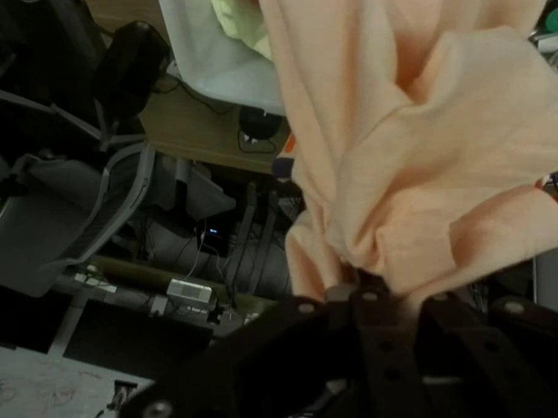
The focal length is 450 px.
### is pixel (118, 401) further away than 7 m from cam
No.

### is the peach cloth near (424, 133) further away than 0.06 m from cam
Yes.

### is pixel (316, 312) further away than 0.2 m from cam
No.

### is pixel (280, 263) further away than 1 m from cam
Yes.

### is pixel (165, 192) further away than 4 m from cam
No.

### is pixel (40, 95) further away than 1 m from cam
Yes.

